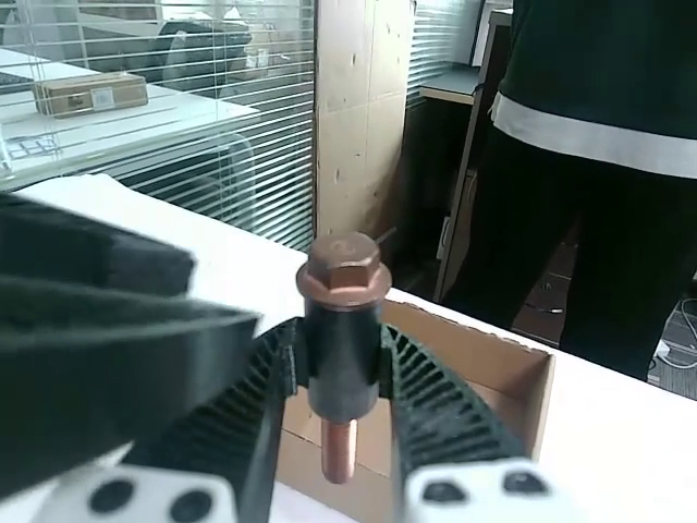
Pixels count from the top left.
(1) Depth comparison between the spot at (512,459) and the spot at (586,102): which is farther? Answer in a sentence.
Solution: When the spot at (512,459) and the spot at (586,102) are compared by camera distance, the farther is the spot at (586,102).
(2) Find the distance between the spot at (246,94) and the camera. A rough figure will do. Answer in a sentence.
Solution: The spot at (246,94) appears at a camera distance of 101 cm.
(3) In this image, which is closer: the spot at (205,481) or the spot at (370,63)? Answer in a sentence.
Solution: In the depth comparison of the spot at (205,481) and the spot at (370,63), the closer one is the spot at (205,481).
(4) How far from the spot at (512,459) is the spot at (246,94)? A rough figure will do. Answer in a sentence.
Solution: The spot at (246,94) and the spot at (512,459) are 103 cm apart.
